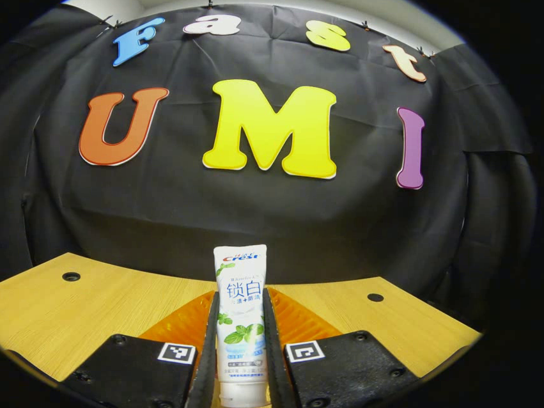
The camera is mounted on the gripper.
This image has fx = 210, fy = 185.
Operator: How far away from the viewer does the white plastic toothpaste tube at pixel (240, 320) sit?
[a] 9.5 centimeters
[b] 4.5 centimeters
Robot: a
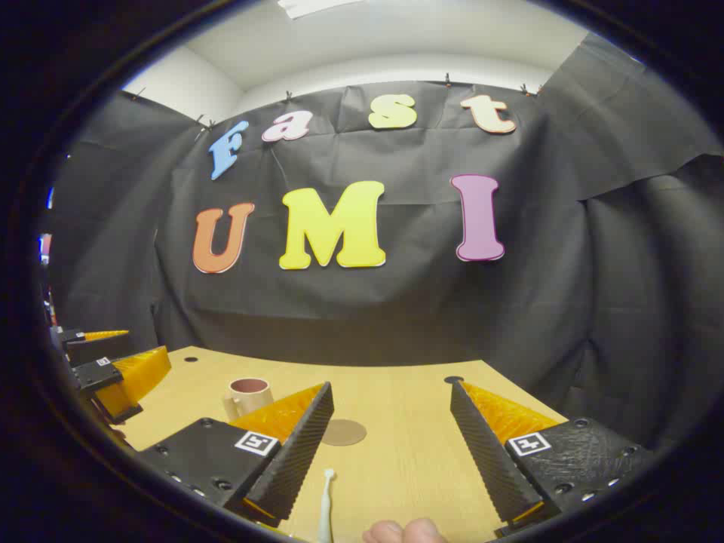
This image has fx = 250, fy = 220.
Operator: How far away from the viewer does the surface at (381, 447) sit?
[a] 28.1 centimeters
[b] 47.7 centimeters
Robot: a
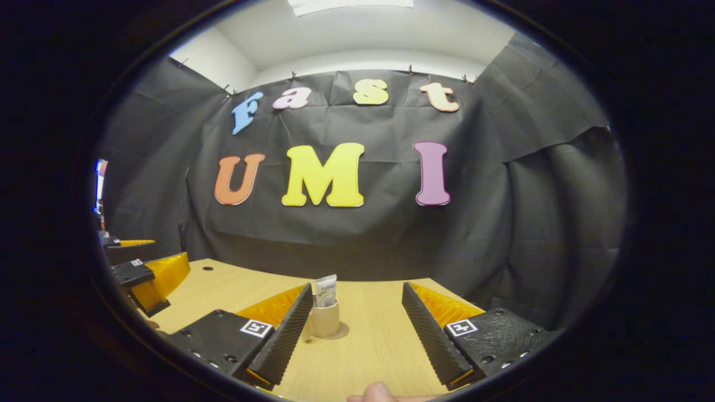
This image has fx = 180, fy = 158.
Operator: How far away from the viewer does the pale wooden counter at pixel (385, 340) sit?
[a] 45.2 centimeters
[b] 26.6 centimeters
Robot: b
